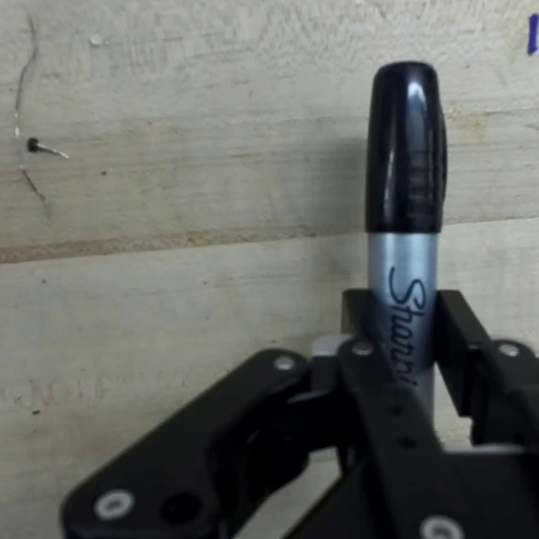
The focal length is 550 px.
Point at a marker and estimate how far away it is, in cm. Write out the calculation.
Position in the image: (407, 122)
Edges: (368, 238), (436, 239)
Size in pixels = √((436 - 368)² + (239 - 238)²) = 68 px
Actual size ≈ 2.0 cm
Distance = focal length × actual size / size in pixels = 550 × 2.0 / 68 = 16.2 cm
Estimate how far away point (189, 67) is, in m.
0.191
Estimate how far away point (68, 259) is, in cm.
19.7
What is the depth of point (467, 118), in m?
0.207
